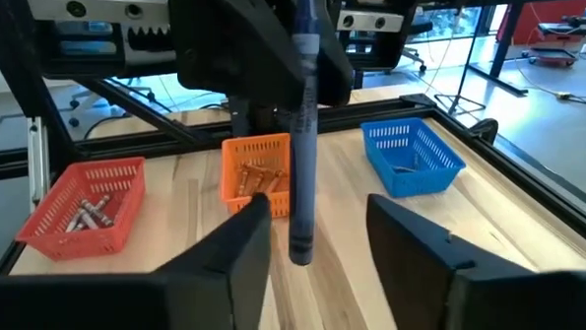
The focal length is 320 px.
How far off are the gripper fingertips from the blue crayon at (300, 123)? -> Roughly 1.2 inches.
